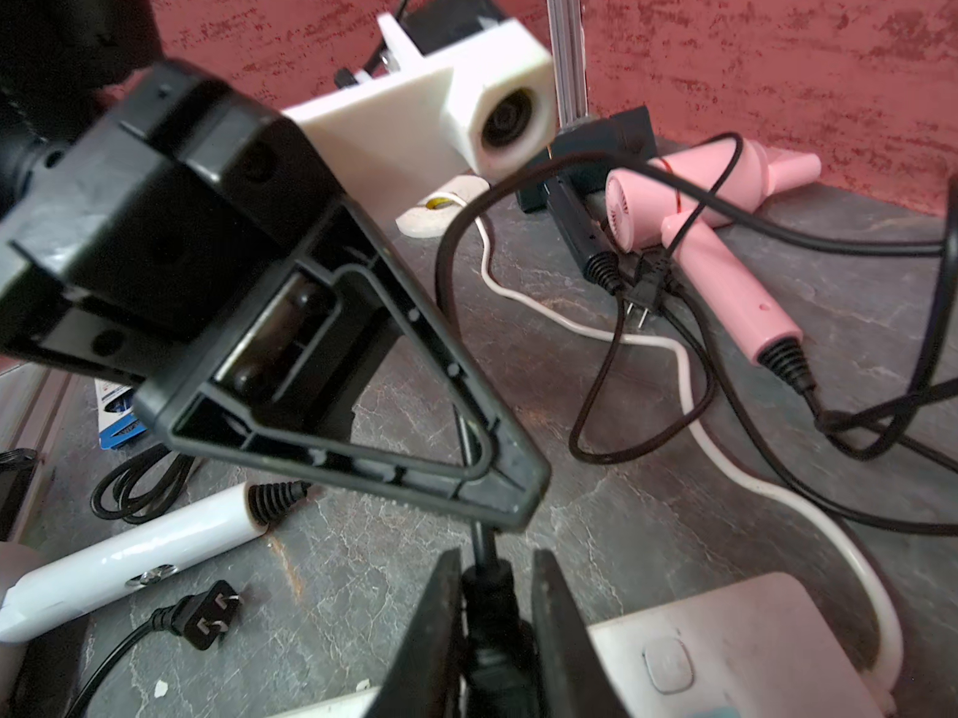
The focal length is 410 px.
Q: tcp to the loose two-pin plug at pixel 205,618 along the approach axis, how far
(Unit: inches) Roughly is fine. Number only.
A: 3
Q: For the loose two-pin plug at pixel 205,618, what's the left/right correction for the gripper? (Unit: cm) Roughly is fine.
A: left by 16
